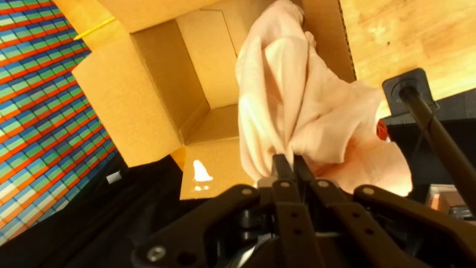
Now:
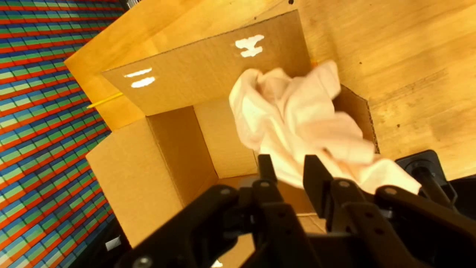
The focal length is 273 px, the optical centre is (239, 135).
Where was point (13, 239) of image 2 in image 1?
[18, 170]
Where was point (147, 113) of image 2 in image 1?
[130, 29]
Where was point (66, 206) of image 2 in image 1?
[65, 143]
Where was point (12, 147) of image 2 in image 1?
[4, 83]
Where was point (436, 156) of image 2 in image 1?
[424, 75]
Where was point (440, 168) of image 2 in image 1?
[427, 87]
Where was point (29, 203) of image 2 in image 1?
[29, 138]
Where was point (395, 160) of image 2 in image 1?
[383, 81]
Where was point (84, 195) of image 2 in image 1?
[83, 134]
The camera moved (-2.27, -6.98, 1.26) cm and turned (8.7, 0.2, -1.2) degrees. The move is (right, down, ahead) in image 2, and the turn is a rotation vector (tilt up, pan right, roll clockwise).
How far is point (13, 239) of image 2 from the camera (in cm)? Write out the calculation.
Match in image 1: (18, 170)
Lens distortion: small
With the camera's turn undone = (18, 170) rotated by (-8.7, -0.2, 1.2) degrees = (8, 209)
Disparity in y = 209 - 239 = -30 px
Pixels from centre = 209 - 135 = 74 px
Depth = (focal length * move down - pixels from centre * move ahead) / disparity = (273 * (-6.98) - 74 * 1.26) / (-30) = (-1905.54 - 93.24) / (-30) = -1998.78 / (-30) = 66.6 cm
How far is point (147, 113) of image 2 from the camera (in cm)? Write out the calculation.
Match in image 1: (130, 29)
Lens distortion: small
With the camera's turn undone = (130, 29) rotated by (-8.7, -0.2, 1.2) degrees = (136, 72)
Disparity in y = 72 - 113 = -41 px
Pixels from centre = 72 - 135 = -63 px
Depth = (focal length * move down - pixels from centre * move ahead) / disparity = (273 * (-6.98) - (-63) * 1.26) / (-41) = (-1905.54 - (-79.38)) / (-41) = -1826.16 / (-41) = 44.5 cm
